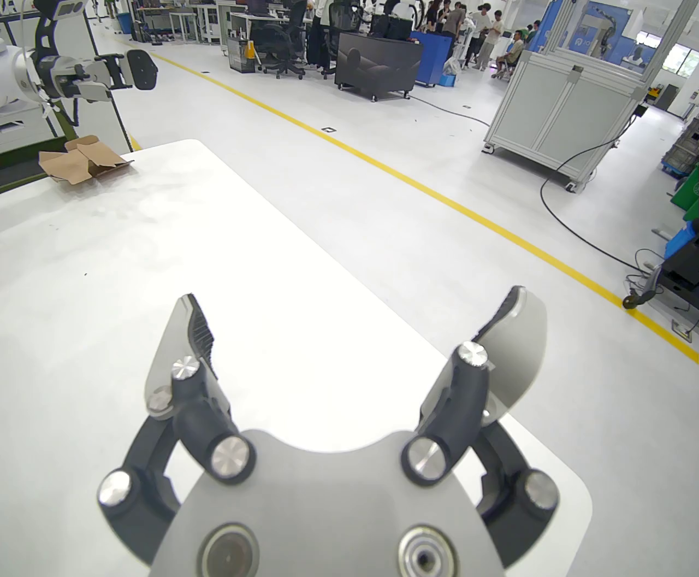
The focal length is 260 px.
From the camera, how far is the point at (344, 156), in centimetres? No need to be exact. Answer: Its depth is about 208 centimetres.
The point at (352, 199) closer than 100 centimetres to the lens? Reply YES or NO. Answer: NO
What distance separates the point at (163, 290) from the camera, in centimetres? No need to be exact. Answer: Close to 37 centimetres.
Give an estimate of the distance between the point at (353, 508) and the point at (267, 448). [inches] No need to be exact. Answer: Somewhere around 1 inch.
